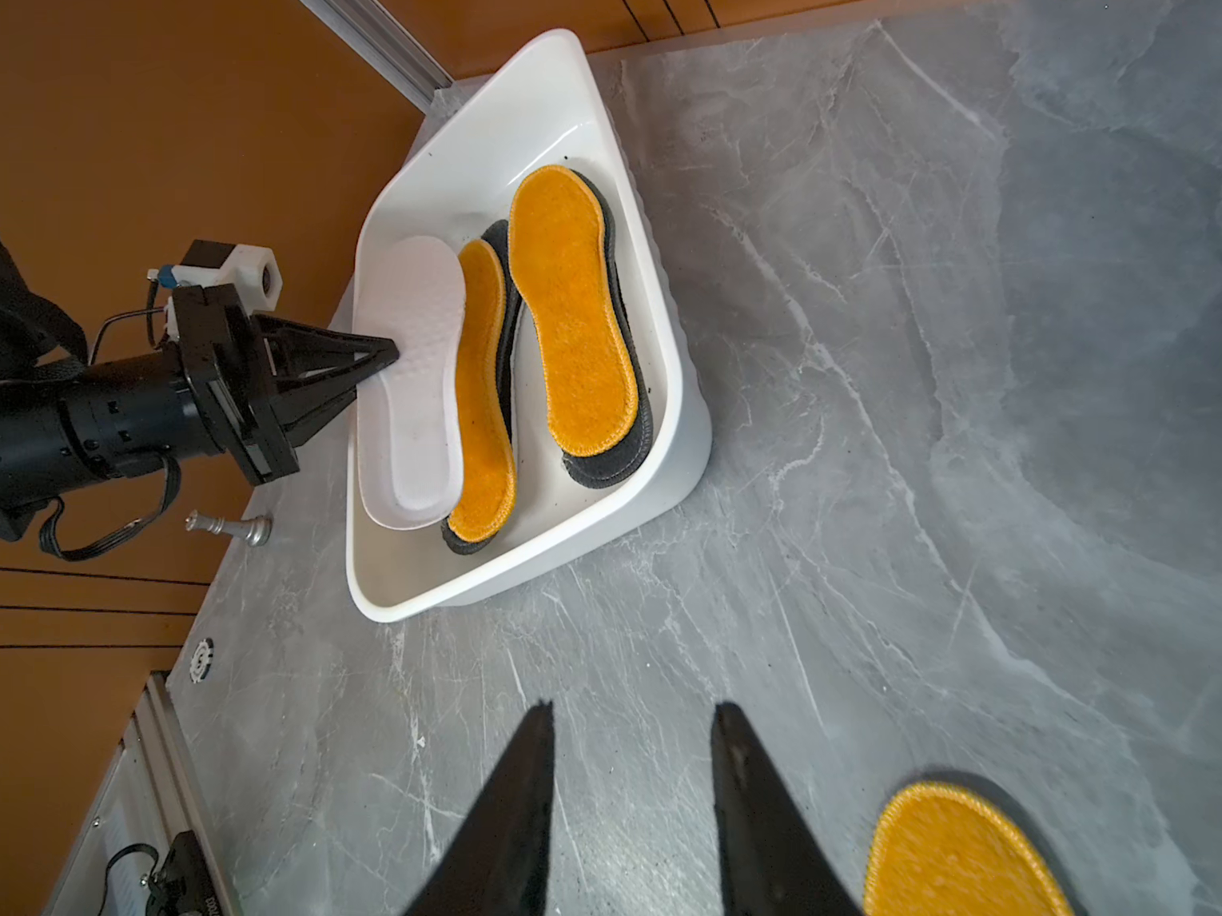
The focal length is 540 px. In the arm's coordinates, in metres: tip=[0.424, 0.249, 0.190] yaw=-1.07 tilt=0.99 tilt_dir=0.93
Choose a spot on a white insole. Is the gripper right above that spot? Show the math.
White insole: at (415, 373)
Spot straight below the gripper: (853, 698)
Error right in the picture ≈ -0.227 m
Error up in the picture ≈ 0.173 m
Picture right, in the arm's axes = (cos(yaw), sin(yaw)) = (cos(-1.07), sin(-1.07)) = (0.480, -0.877)
Picture up, in the arm's axes = (-sin(yaw), cos(yaw)) = (0.877, 0.480)
Move = error right · picture right + error up · picture up = -0.227 · (0.480, -0.877) + 0.173 · (0.877, 0.480) = (0.043, 0.282) m
Goal = tip + move = (0.424, 0.249) + (0.043, 0.282) = (0.467, 0.531) m
Distance to move = √(0.043² + 0.282²) = 0.285 m
Lined up (within 0.02 m)? 0.285 ≥ 0.02, so no
